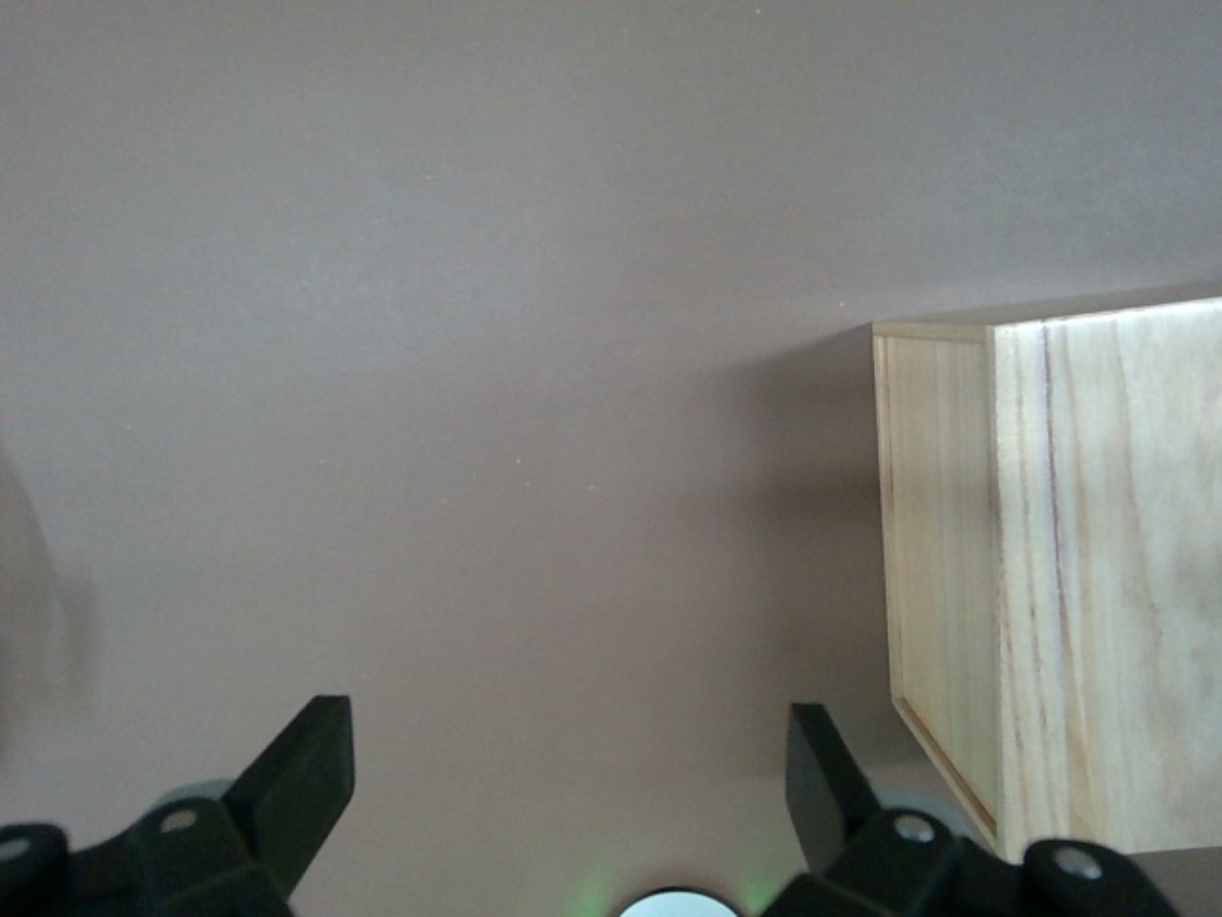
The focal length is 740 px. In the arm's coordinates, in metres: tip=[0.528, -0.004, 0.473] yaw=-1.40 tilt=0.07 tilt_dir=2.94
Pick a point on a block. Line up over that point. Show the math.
Block: pixel (1051, 434)
Where the gripper would land: (619, 454)
Error right in the image ≈ 0.248 m
Error up in the image ≈ 0.035 m
Image right, in the arm's axes = (cos(yaw), sin(yaw)) = (cos(-1.40), sin(-1.40)) = (0.170, -0.985)
Image up, in the arm's axes = (-sin(yaw), cos(yaw)) = (0.985, 0.170)
Move = error right * image right + error up * image up = 0.248 * (0.170, -0.985) + 0.035 * (0.985, 0.170) = (0.077, -0.238) m
New position = tip + move = (0.528, -0.004) + (0.077, -0.238) = (0.605, -0.242) m
Distance to move = sqrt(0.077^2 + (-0.238)^2) = 0.250 m
Lined up before the move (within 0.02 m)? 0.250 >= 0.02, so no
